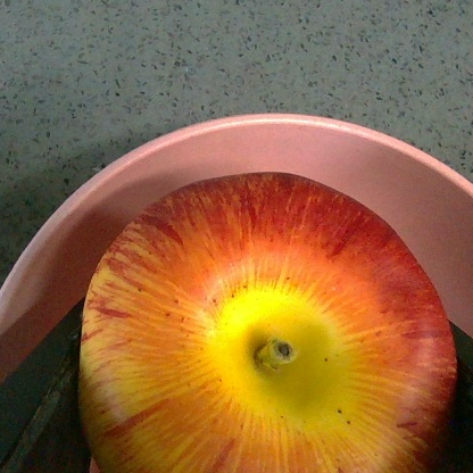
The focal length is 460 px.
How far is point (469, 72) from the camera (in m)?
0.194
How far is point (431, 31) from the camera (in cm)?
20.2
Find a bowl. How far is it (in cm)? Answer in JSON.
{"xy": [361, 160], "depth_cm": 11.8}
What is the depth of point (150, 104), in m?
0.180
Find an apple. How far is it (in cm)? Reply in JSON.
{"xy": [266, 330], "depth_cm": 7.3}
